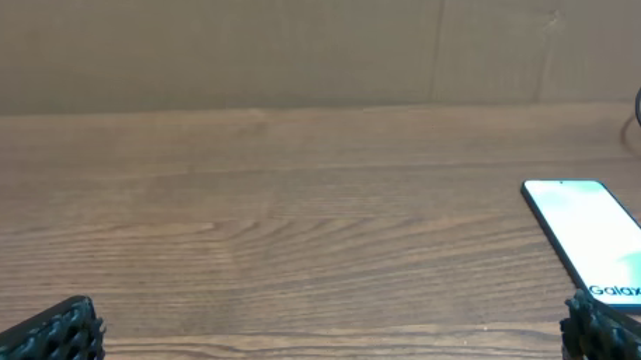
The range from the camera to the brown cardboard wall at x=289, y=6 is 54.9 cm.
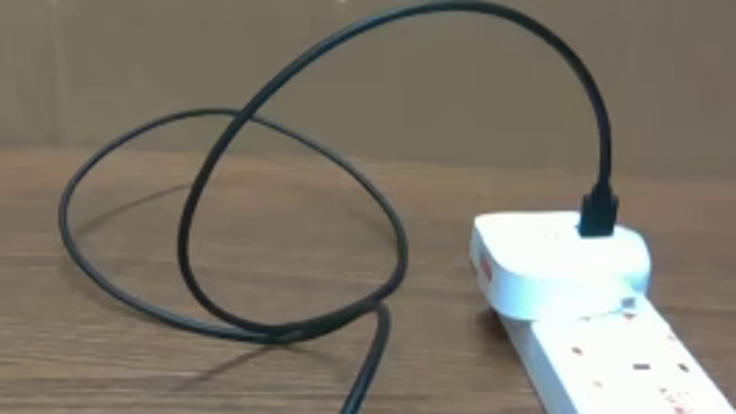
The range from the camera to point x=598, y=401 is 38.2 cm.
